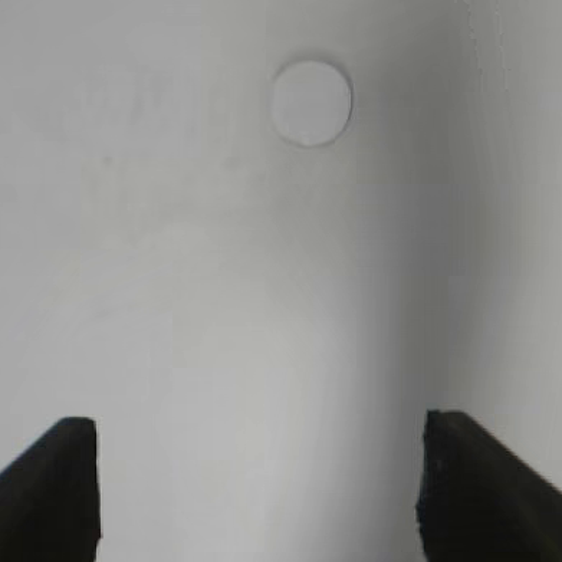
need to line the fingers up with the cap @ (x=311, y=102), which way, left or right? right
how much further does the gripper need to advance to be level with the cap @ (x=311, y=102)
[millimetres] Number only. 248
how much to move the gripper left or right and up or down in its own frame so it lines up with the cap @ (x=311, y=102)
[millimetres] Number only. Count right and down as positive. 29, -28
